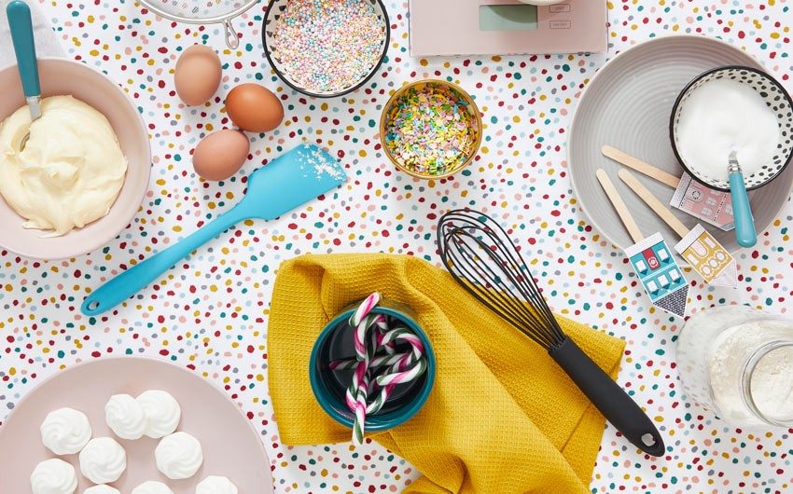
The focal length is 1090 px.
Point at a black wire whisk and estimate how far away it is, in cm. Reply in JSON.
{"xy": [533, 314], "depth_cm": 106.2}
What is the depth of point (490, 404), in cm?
102.9
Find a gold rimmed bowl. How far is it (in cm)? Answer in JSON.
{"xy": [431, 129], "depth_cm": 104.1}
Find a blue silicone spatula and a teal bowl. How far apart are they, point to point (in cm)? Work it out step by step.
Blue silicone spatula: at (256, 204), depth ≈ 105.3 cm
Teal bowl: at (341, 379), depth ≈ 101.6 cm
Difference across the image ≈ 18.5 cm
Depth difference = 105.3 − 101.6 = 3.7 cm
Distance = √(difference across the image² + depth difference²) = √(18.5² + 3.7²) = 18.9 cm
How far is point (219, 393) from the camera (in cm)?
104.6
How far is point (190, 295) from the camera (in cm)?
107.4
